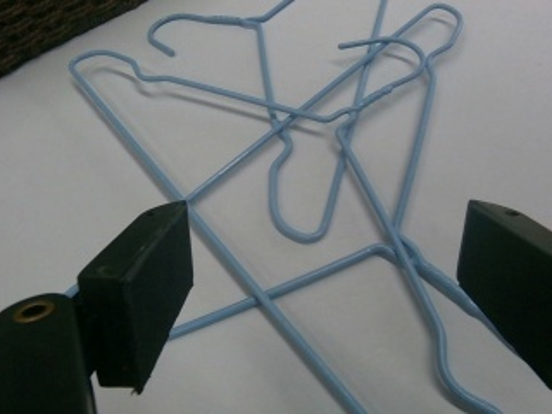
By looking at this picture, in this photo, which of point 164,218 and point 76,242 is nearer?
point 164,218

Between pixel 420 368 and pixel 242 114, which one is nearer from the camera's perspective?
pixel 420 368

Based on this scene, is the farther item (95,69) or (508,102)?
(95,69)

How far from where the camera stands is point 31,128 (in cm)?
28.3

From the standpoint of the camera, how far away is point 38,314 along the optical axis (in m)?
0.064

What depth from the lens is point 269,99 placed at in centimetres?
26.8

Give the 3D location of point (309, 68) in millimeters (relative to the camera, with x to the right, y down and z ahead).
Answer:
(26, -106, 284)

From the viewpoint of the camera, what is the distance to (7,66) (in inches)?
12.64

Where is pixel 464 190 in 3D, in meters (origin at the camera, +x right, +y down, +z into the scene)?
(0.106, -0.009, 0.206)

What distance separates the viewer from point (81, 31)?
346 mm

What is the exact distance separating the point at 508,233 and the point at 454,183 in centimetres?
14.2

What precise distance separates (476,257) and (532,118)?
192 millimetres

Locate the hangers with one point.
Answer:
(314, 156)

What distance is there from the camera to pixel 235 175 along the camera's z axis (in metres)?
0.234

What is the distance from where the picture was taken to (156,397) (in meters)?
0.168

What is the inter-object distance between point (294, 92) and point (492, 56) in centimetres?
14.8

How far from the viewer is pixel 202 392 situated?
16.6cm

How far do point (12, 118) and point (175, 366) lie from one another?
0.789 feet
